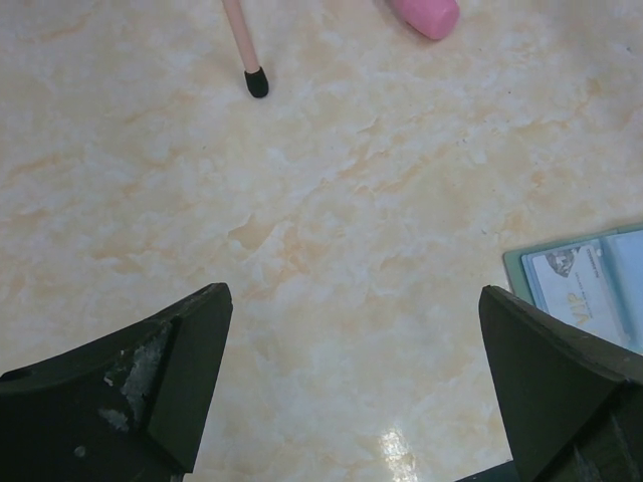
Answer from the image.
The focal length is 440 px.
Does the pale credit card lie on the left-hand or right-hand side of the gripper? Right
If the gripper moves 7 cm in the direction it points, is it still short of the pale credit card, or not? Yep
